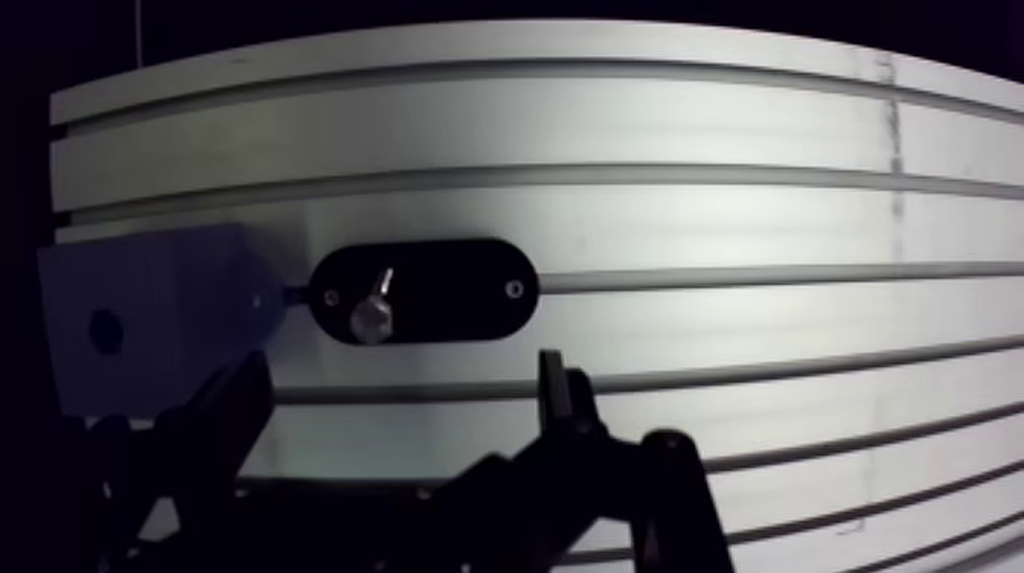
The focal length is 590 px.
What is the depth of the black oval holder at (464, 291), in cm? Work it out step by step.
True span ≈ 10.6 cm
Edges: (303, 297), (538, 287)
Apparent span = √((538 − 303)² + (297 − 287)²) = 235 px
Distance from the camera = focal length × true span ÷ apparent span = 590 × 10.6 ÷ 235 = 26.6 cm
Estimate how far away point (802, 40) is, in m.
0.25
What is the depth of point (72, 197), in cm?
25.3
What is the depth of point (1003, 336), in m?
0.28
